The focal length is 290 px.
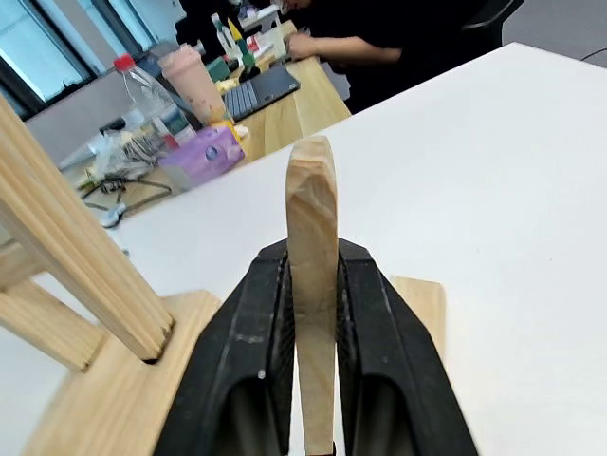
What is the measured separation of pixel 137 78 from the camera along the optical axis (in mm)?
540

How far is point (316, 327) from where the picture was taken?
8.2 centimetres

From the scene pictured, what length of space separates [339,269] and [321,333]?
0.80 inches

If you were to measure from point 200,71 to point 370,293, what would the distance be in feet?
2.35

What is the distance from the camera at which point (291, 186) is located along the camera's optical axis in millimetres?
70

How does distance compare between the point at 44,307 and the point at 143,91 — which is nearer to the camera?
the point at 44,307

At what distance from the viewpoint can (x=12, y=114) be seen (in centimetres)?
14.3

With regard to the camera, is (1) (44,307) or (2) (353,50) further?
(2) (353,50)

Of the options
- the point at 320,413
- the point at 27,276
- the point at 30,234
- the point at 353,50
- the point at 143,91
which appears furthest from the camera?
the point at 353,50

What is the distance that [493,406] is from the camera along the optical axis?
0.16 meters

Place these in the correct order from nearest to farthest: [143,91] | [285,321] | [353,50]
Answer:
[285,321] < [143,91] < [353,50]

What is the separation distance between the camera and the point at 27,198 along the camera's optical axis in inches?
5.94

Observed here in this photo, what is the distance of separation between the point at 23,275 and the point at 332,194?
0.28 m

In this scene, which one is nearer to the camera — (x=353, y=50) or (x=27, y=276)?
(x=27, y=276)

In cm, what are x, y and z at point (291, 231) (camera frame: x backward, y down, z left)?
(-7.3, -0.2, 0.4)

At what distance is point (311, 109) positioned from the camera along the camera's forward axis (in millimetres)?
622

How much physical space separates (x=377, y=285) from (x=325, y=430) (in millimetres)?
64

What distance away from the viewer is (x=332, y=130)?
0.46 metres

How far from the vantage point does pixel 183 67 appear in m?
0.60

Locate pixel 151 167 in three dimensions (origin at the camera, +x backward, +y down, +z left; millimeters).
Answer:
(-714, -175, 389)

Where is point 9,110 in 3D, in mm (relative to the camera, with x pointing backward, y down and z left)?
(-142, -65, 151)

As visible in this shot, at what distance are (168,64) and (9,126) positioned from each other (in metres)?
0.56
